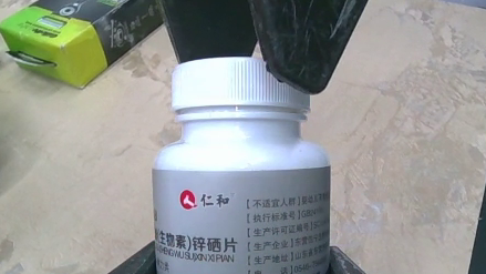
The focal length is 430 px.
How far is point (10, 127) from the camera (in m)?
0.43
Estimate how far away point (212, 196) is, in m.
0.10
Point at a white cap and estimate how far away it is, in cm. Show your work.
Position in the image: (239, 81)
Opposite edges: (240, 57), (240, 104)
Apparent span = 104 - 57 = 47 px
True span ≈ 1.2 cm
Depth = focal length · true span / apparent span = 430 · 1.2 / 47 = 11.0 cm
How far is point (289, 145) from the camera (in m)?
0.11
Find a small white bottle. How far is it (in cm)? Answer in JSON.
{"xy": [243, 189], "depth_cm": 10.2}
